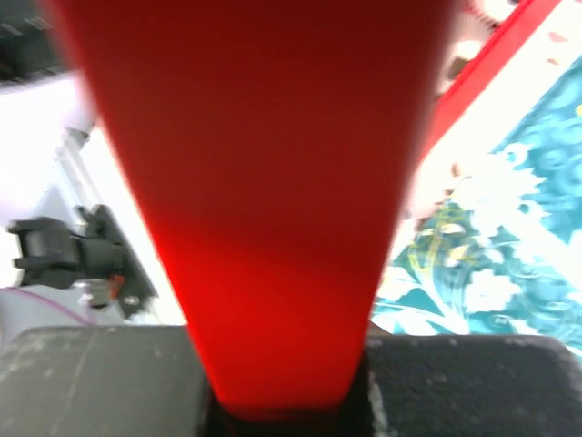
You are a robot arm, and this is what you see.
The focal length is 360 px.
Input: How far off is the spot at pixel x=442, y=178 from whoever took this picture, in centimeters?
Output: About 34.1 cm from the camera.
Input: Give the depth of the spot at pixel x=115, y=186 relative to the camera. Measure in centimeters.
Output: That's 61.3 cm.
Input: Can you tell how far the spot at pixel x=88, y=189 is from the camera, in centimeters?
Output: The spot at pixel x=88, y=189 sits about 64.7 cm away.
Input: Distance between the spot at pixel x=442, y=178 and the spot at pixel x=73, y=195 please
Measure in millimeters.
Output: Close to 659 mm.
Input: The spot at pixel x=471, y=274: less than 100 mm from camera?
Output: no
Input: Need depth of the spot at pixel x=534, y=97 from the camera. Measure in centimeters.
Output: I'd say 30.8 cm.
